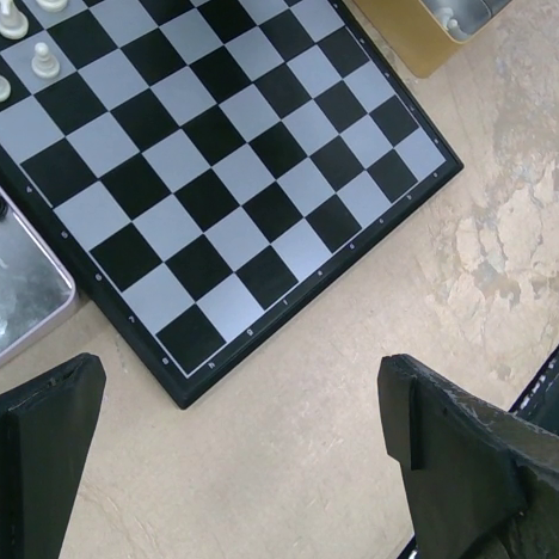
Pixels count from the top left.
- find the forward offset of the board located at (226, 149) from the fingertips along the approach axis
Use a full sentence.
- In the pointing direction, the distance still to close between the jaws and the board located at (226, 149) is 21.1 cm.
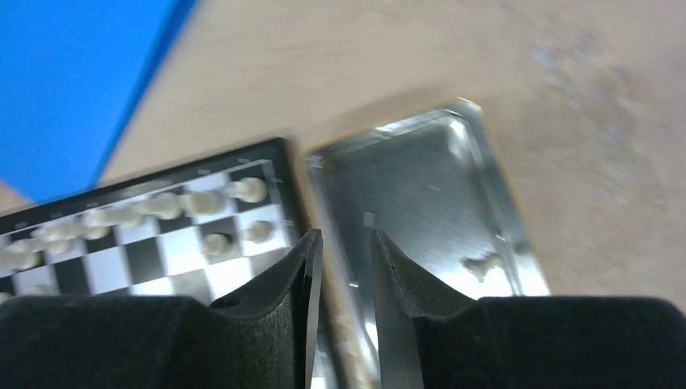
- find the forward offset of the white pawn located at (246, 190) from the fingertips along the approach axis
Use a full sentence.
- In the pointing direction, the distance still to close between the jaws and the white pawn located at (246, 190) is 7.8 cm.
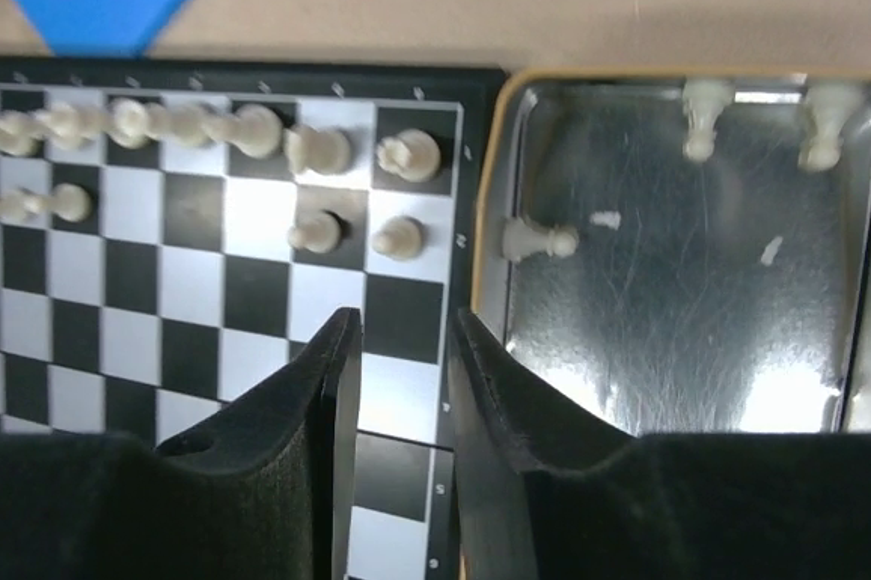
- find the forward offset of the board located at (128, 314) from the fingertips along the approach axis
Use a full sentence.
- In the pointing direction, the distance still to close between the jaws and the board located at (128, 314) is 7.8 cm.
